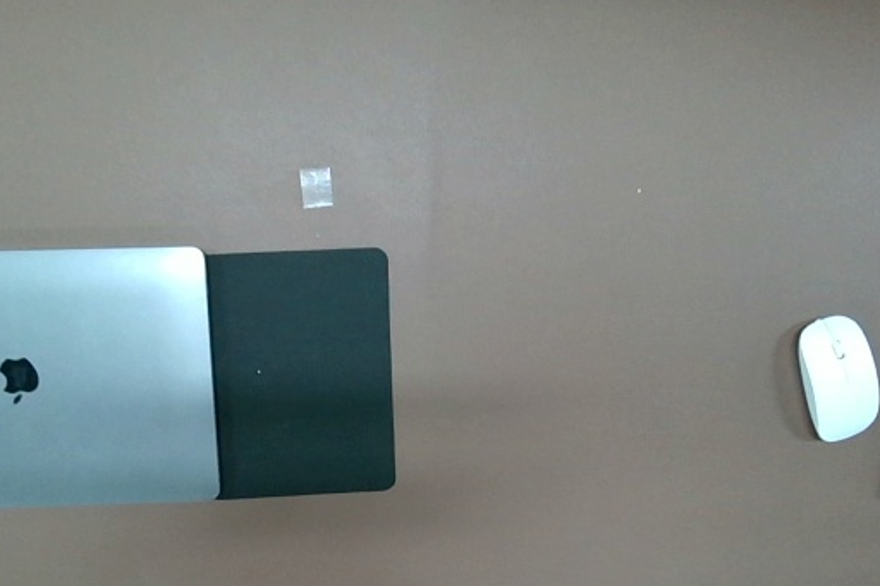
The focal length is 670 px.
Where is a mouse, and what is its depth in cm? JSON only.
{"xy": [839, 375], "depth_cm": 57.0}
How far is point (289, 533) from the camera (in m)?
0.584
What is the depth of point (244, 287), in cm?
54.1
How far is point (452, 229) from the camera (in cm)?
54.5
